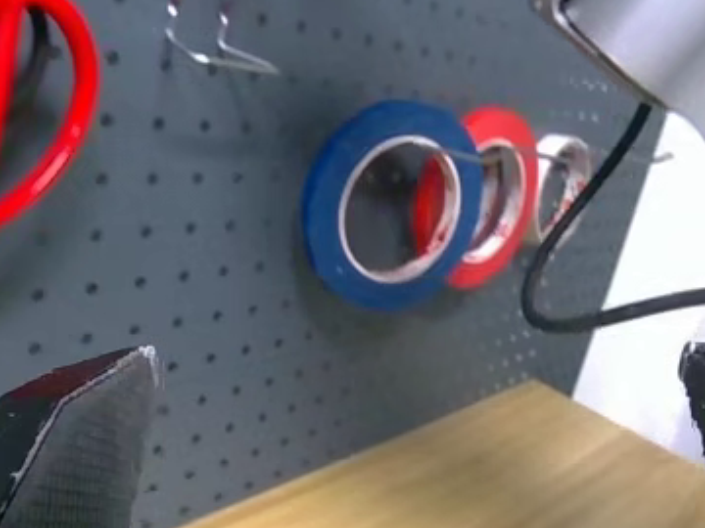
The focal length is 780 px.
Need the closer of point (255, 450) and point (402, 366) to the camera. point (255, 450)
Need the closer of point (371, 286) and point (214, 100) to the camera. point (214, 100)
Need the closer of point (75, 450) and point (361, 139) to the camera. point (75, 450)
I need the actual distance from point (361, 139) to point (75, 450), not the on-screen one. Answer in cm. 31.7 centimetres
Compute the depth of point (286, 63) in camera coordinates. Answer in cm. 36.7 centimetres
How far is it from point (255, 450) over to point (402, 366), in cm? 13.5 centimetres
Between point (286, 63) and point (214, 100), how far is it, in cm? 4.4 centimetres
